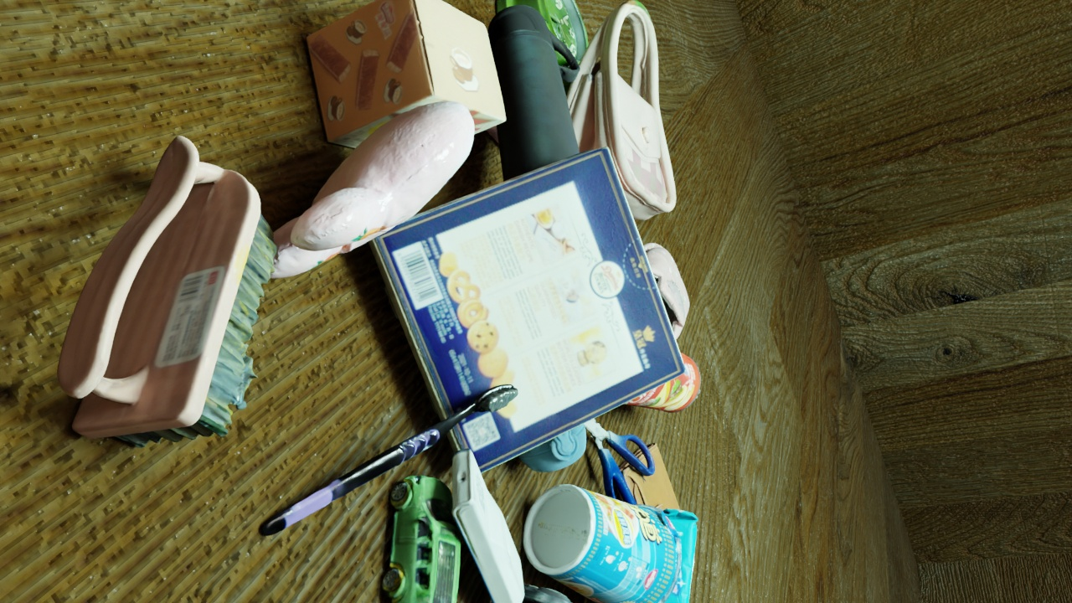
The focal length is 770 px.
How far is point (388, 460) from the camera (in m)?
0.454
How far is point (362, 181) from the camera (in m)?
0.436
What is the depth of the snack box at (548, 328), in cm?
55.3
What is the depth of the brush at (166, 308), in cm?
35.9
